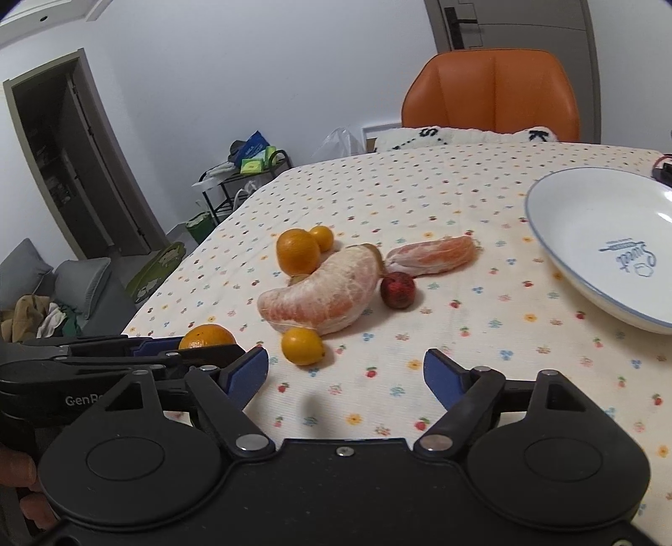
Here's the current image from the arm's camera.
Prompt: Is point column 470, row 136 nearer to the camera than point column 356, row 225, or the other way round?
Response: Point column 356, row 225 is in front.

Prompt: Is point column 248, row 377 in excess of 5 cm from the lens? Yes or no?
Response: yes

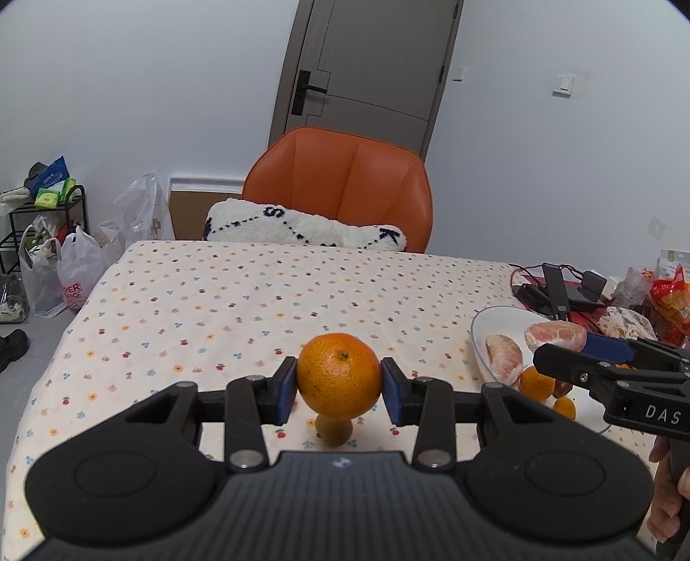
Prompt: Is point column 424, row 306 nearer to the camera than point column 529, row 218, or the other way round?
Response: Point column 424, row 306 is in front.

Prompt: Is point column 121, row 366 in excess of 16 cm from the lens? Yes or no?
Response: yes

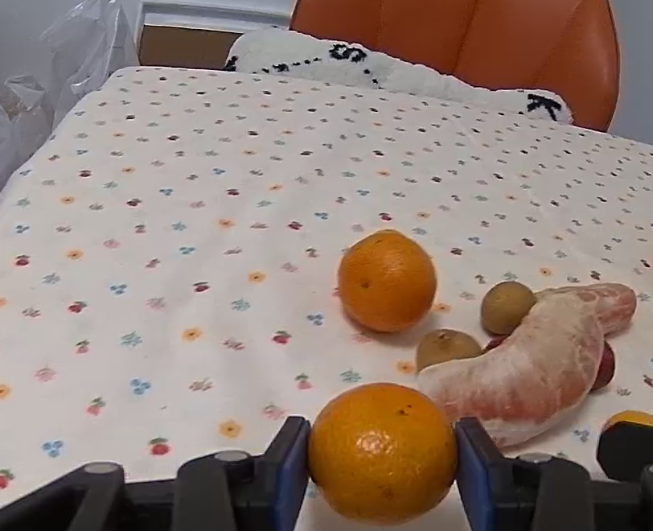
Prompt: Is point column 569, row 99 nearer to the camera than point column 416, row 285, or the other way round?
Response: Point column 416, row 285 is in front.

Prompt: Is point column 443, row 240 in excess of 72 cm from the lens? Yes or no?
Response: no

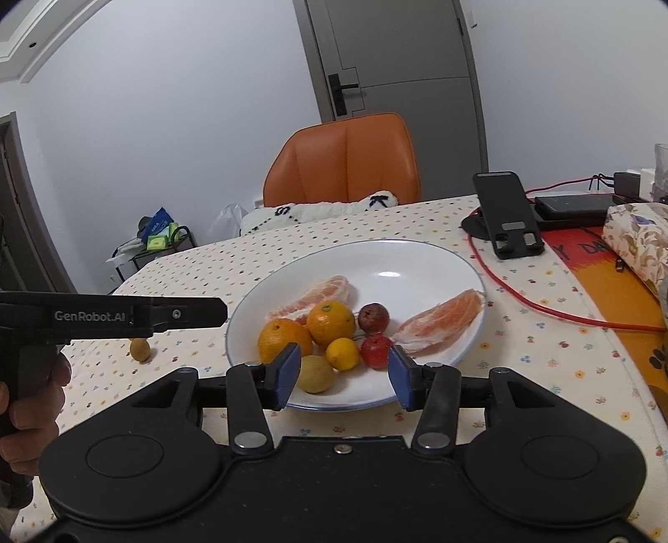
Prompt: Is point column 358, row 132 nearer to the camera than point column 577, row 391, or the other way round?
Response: Point column 577, row 391 is in front.

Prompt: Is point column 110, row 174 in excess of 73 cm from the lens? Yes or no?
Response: yes

